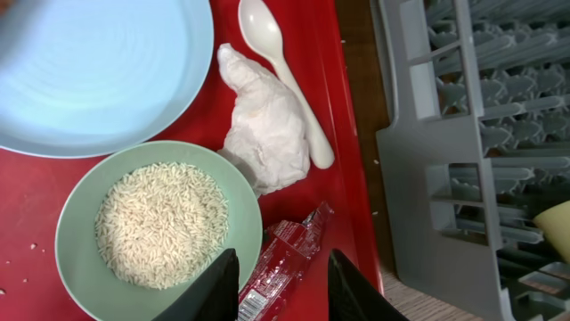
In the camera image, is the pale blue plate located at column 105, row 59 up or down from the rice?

Up

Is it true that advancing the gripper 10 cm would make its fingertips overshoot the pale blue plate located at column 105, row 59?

No

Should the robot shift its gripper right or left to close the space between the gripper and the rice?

Left

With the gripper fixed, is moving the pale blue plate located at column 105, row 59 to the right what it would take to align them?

Yes

